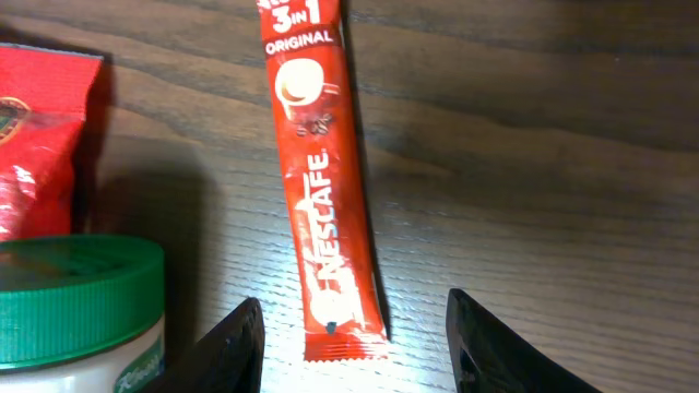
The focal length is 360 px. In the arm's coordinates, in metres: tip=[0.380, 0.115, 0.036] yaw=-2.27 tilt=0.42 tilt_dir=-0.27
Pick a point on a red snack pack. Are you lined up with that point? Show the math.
Red snack pack: pixel (307, 64)
Spot straight below the gripper: (364, 285)
Offset right in the image ≈ -0.019 m
Offset up in the image ≈ 0.079 m
Image right, in the arm's axes = (cos(yaw), sin(yaw)) = (cos(-2.27), sin(-2.27)) = (-0.644, -0.765)
Image up, in the arm's axes = (-sin(yaw), cos(yaw)) = (0.765, -0.644)
Move = offset right · image right + offset up · image up = -0.019 · (-0.644, -0.765) + 0.079 · (0.765, -0.644) = (0.073, -0.036) m
Target = tip + move = (0.380, 0.115) + (0.073, -0.036) = (0.453, 0.079) m
Distance to move = √(0.073² + (-0.036)²) = 0.081 m
Lined up (within 0.02 m)? 0.081 ≥ 0.02, so no
